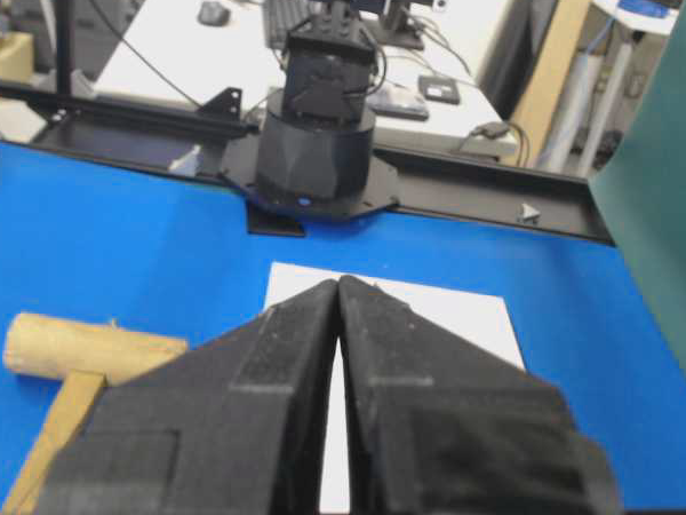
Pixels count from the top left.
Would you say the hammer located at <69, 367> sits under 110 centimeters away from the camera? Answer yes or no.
Yes.
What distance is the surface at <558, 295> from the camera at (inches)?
About 28.8 inches.
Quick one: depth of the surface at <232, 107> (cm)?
Somewhere near 98.1 centimeters.
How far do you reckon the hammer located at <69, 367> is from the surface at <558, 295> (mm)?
About 459 millimeters.
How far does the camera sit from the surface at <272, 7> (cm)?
147.2 centimeters from the camera.
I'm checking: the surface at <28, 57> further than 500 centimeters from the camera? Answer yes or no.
No.
